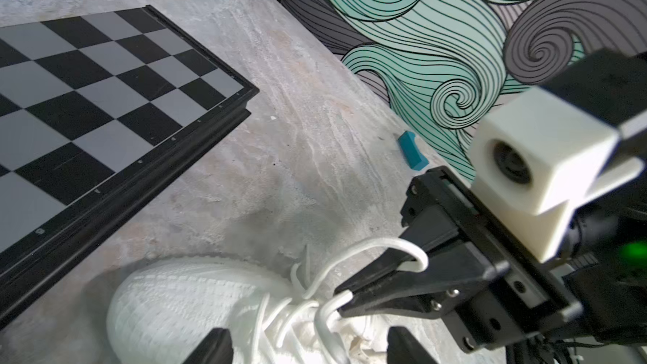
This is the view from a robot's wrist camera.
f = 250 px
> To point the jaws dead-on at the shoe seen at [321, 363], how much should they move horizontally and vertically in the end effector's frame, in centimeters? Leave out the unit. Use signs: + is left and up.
-0.8, -7.2
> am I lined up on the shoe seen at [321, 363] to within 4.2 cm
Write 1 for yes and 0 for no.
0
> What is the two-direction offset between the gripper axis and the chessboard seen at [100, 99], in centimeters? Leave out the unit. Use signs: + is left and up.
+17.1, +6.6
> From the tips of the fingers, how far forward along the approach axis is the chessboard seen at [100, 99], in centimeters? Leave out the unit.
15.3
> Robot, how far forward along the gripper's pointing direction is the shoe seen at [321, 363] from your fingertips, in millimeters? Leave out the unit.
35
